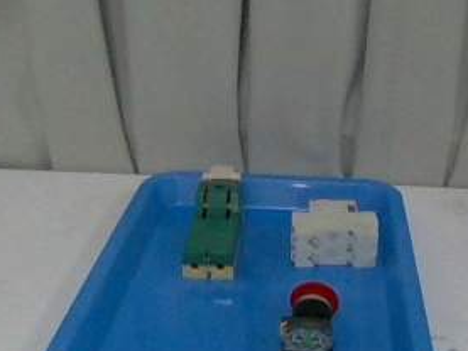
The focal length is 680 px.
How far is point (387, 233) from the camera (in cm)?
62.5
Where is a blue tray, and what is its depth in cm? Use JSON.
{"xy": [154, 323], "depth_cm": 53.0}
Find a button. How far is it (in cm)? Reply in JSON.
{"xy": [310, 331], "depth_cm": 47.6}
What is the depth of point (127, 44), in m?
0.672
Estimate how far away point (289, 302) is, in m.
0.525
